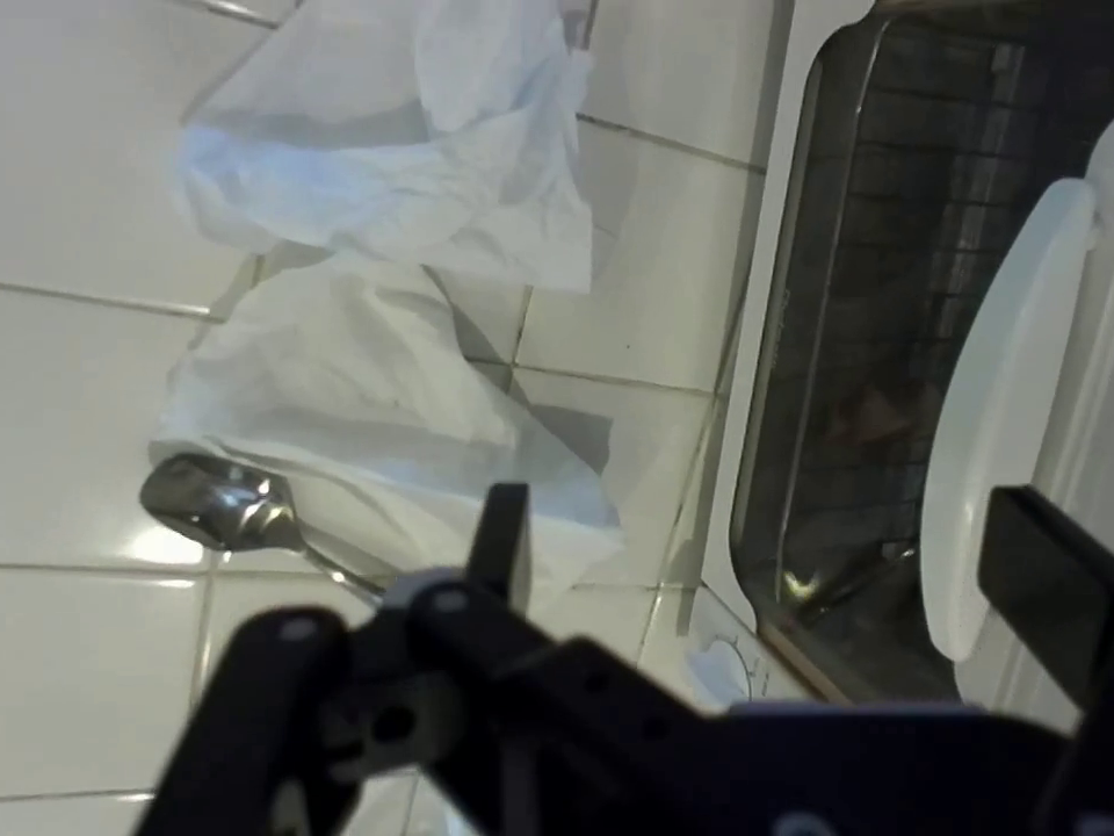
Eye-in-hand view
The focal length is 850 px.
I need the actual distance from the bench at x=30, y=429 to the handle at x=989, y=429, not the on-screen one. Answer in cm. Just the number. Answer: 34
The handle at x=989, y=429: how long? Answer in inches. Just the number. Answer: 6
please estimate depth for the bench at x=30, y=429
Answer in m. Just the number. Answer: 0.33
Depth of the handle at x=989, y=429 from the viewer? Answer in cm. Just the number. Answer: 23
